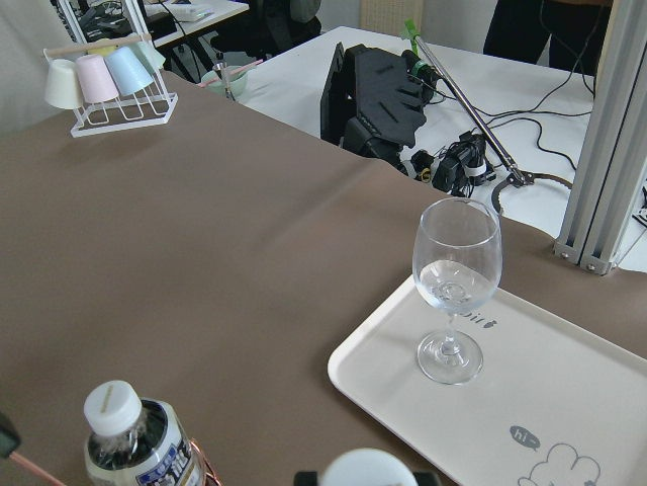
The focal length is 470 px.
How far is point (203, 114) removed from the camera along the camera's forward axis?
105.7 centimetres

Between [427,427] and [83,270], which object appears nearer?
[427,427]

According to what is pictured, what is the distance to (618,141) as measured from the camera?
462mm

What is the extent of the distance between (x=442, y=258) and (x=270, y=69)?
49.30 inches

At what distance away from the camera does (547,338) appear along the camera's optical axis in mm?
514

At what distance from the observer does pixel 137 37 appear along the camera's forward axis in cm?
101.0

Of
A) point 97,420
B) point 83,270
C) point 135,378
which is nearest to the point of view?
point 97,420

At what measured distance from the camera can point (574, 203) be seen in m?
0.54

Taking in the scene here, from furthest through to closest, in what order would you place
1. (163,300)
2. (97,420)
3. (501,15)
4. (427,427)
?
(501,15)
(163,300)
(427,427)
(97,420)

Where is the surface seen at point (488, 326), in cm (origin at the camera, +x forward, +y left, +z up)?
(53.6, -18.8, -9.7)

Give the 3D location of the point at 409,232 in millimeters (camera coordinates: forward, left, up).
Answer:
(674, -123, 13)

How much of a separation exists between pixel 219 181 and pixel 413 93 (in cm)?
43.7

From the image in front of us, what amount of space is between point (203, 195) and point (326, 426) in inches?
19.09

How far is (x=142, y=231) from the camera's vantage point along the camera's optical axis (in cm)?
76.9

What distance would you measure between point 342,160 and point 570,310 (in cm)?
45.2

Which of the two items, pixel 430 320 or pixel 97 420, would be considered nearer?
pixel 97 420

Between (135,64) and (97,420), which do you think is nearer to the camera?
(97,420)

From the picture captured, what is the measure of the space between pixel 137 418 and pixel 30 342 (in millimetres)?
425

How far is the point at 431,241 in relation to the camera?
0.38 meters

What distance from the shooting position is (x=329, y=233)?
0.70 meters

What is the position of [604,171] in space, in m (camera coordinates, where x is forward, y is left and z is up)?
(0.490, -0.293, 0.073)

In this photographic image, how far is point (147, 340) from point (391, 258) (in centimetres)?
33.8

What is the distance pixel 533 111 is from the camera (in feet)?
3.48
